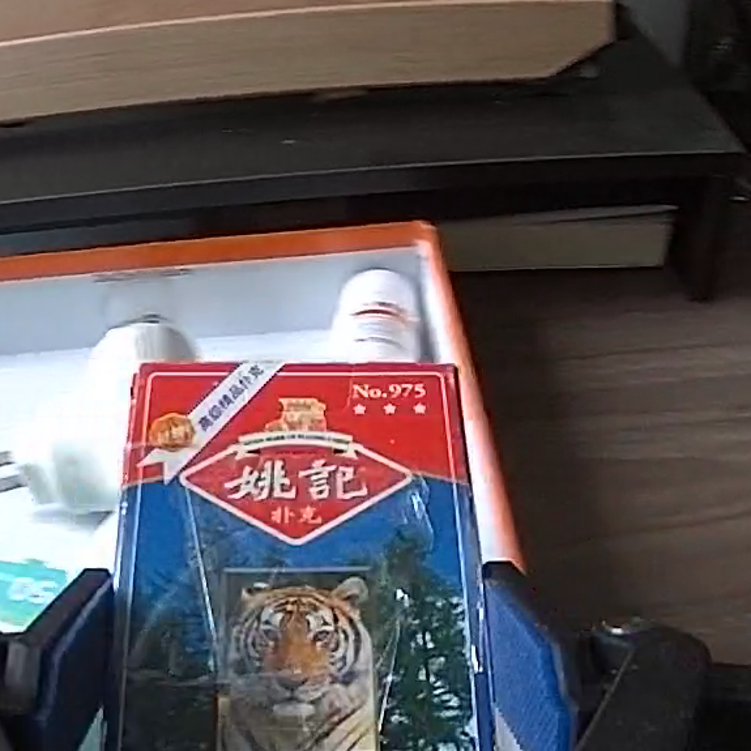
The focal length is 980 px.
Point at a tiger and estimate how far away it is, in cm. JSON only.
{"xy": [302, 673], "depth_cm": 12.4}
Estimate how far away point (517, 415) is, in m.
0.365
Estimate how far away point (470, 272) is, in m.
0.435
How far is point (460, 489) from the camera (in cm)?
14.2
